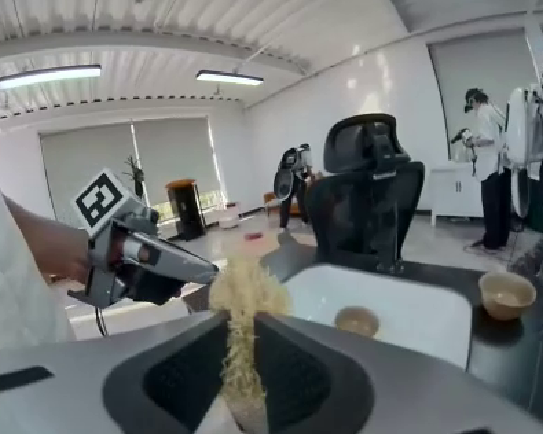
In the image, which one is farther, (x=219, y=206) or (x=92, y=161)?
(x=219, y=206)

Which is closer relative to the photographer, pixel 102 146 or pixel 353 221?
pixel 353 221

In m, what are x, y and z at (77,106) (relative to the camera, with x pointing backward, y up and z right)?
(-2.284, 1.820, -3.138)

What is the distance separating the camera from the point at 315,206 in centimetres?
69.0

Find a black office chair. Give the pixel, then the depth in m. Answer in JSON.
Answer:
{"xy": [367, 195], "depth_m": 0.726}

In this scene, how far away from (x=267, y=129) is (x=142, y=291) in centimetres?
475.5

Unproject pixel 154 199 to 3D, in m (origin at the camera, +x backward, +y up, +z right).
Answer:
(-3.483, 0.312, -2.167)

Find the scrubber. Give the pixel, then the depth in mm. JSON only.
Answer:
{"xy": [245, 301], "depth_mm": 112}

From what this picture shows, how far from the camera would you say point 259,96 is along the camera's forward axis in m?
4.303

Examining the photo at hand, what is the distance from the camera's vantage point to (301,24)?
2078 millimetres

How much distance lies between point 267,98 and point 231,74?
6.193ft

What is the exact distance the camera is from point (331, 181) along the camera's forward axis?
0.659 m

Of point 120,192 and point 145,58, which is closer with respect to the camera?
point 120,192

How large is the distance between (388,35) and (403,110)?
117.4 centimetres

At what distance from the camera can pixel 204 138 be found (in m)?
4.114

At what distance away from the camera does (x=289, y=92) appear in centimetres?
390.5

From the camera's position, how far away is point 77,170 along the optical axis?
2.501m

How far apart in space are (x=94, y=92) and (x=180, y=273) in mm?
3889

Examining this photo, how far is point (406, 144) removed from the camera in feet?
9.354
